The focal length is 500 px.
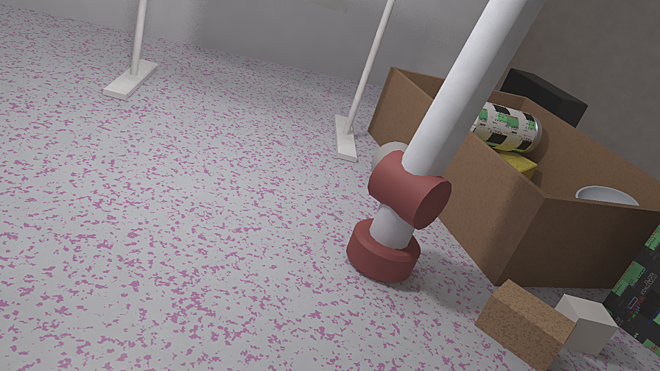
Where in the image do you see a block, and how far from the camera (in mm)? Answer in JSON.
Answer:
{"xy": [588, 324], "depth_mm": 494}

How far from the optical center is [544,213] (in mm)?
529

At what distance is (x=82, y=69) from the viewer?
74.9 cm

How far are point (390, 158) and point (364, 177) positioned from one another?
22.6cm

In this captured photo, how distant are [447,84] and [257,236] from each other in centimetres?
23.9

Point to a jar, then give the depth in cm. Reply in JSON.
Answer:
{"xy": [507, 129], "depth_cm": 81.9}

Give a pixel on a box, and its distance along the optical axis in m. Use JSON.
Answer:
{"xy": [525, 325], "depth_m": 0.463}

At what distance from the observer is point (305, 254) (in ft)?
1.69

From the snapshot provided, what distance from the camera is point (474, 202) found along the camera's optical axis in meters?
0.61

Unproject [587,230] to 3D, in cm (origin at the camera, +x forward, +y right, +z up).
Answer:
(56.7, 29.0, -5.1)

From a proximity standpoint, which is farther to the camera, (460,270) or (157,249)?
(460,270)

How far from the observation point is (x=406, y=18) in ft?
3.64

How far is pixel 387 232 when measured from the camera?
19.69 inches

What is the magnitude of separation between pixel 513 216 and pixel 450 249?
92mm

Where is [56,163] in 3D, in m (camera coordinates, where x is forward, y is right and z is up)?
(0.521, -0.283, 0.022)

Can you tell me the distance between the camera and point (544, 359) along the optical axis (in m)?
0.46

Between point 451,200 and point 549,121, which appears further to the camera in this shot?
point 549,121

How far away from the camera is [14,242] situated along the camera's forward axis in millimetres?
408

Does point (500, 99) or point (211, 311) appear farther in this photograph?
point (500, 99)

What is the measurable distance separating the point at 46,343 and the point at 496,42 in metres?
0.42
